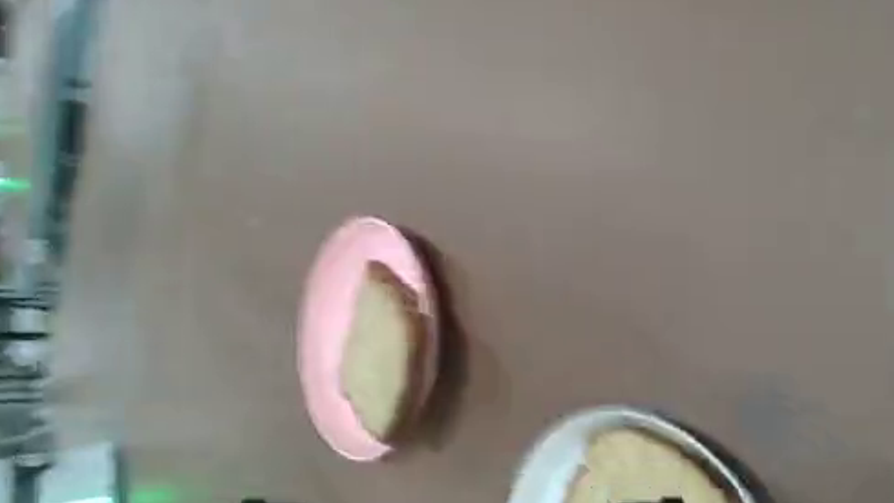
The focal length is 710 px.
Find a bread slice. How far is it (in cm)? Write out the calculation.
Pixel: (384, 339)
Opposite edges: (371, 434), (394, 275)
Apparent size = √((394 - 371)² + (434 - 275)²) = 161 px
Physical size ≈ 12.3 cm
Depth = focal length · physical size / apparent size = 710 · 12.3 / 161 = 54.2 cm
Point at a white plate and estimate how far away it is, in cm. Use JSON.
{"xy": [551, 465], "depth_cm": 42.5}
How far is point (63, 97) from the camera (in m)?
1.983
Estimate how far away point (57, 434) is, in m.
1.612
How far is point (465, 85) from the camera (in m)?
0.543
